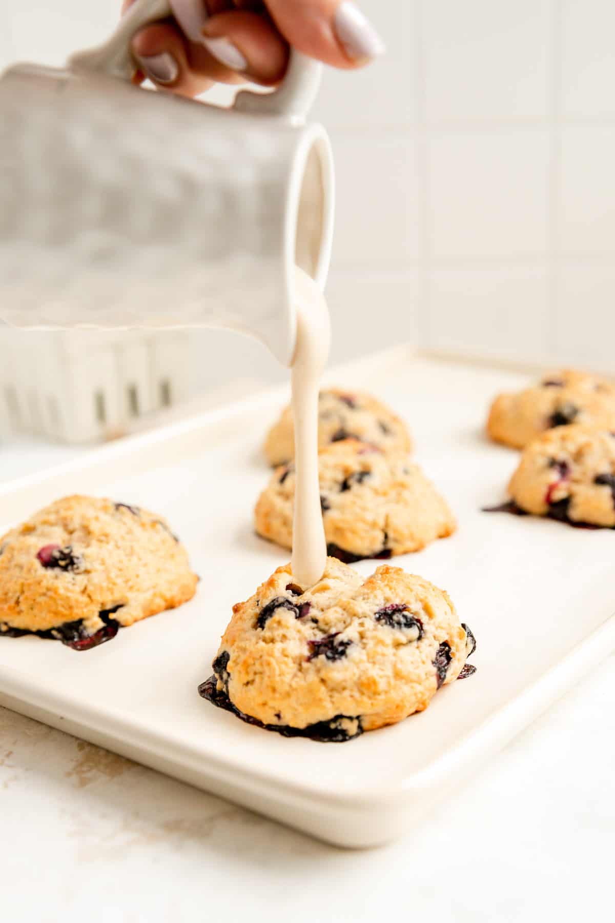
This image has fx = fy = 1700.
* **the blueberry scone at (337, 651) length estimate (mm):** 80
